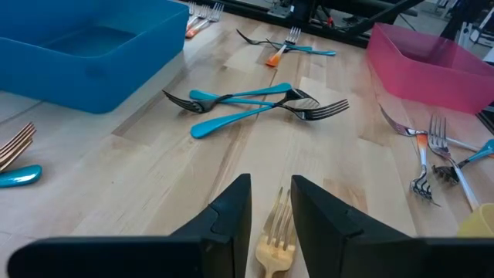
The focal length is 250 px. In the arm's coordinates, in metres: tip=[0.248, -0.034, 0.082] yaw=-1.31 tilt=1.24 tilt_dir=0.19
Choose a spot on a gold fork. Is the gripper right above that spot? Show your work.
Gold fork: pixel (275, 250)
Going straight down, the gripper lands at: (235, 277)
Offset right in the picture ≈ 0.026 m
Offset up in the picture ≈ 0.018 m
Picture right, in the arm's axes = (cos(yaw), sin(yaw)) = (cos(-1.31), sin(-1.31)) = (0.258, -0.966)
Picture up, in the arm's axes = (-sin(yaw), cos(yaw)) = (0.966, 0.258)
Move = offset right × picture right + offset up × picture up = 0.026 × (0.258, -0.966) + 0.018 × (0.966, 0.258) = (0.024, -0.020) m
Goal = tip + move = (0.248, -0.034) + (0.024, -0.020) = (0.272, -0.054) m
Length of the move = √(0.024² + (-0.020)²) = 0.031 m
Lined up (within 0.02 m)? 0.031 ≥ 0.02, so no
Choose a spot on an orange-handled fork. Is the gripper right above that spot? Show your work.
Orange-handled fork: pixel (273, 61)
Going straight down, the gripper lands at: (235, 277)
Offset right in the picture ≈ 0.052 m
Offset up in the picture ≈ 0.376 m
Picture right, in the arm's axes = (cos(yaw), sin(yaw)) = (cos(-1.31), sin(-1.31)) = (0.258, -0.966)
Picture up, in the arm's axes = (-sin(yaw), cos(yaw)) = (0.966, 0.258)
Move = offset right × picture right + offset up × picture up = 0.052 × (0.258, -0.966) + 0.376 × (0.966, 0.258) = (0.377, 0.047) m
Goal = tip + move = (0.248, -0.034) + (0.377, 0.047) = (0.625, 0.013) m
Length of the move = √(0.377² + 0.047²) = 0.380 m
Lined up (within 0.02 m)? 0.380 ≥ 0.02, so no
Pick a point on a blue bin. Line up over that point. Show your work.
Blue bin: pixel (85, 47)
Going straight down, the gripper lands at: (235, 277)
Offset right in the picture ≈ -0.251 m
Offset up in the picture ≈ 0.316 m
Picture right, in the arm's axes = (cos(yaw), sin(yaw)) = (cos(-1.31), sin(-1.31)) = (0.258, -0.966)
Picture up, in the arm's axes = (-sin(yaw), cos(yaw)) = (0.966, 0.258)
Move = offset right × picture right + offset up × picture up = -0.251 × (0.258, -0.966) + 0.316 × (0.966, 0.258) = (0.240, 0.324) m
Goal = tip + move = (0.248, -0.034) + (0.240, 0.324) = (0.488, 0.290) m
Length of the move = √(0.240² + 0.324²) = 0.403 m
Lined up before the move (within 0.02 m)? 0.403 ≥ 0.02, so no
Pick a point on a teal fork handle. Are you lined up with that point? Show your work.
Teal fork handle: pixel (203, 128)
Going straight down, the gripper lands at: (235, 277)
Offset right in the picture ≈ -0.044 m
Offset up in the picture ≈ 0.148 m
Picture right, in the arm's axes = (cos(yaw), sin(yaw)) = (cos(-1.31), sin(-1.31)) = (0.258, -0.966)
Picture up, in the arm's axes = (-sin(yaw), cos(yaw)) = (0.966, 0.258)
Move = offset right × picture right + offset up × picture up = -0.044 × (0.258, -0.966) + 0.148 × (0.966, 0.258) = (0.132, 0.081) m
Goal = tip + move = (0.248, -0.034) + (0.132, 0.081) = (0.380, 0.047) m
Length of the move = √(0.132² + 0.081²) = 0.155 m
Lined up (within 0.02 m)? 0.155 ≥ 0.02, so no
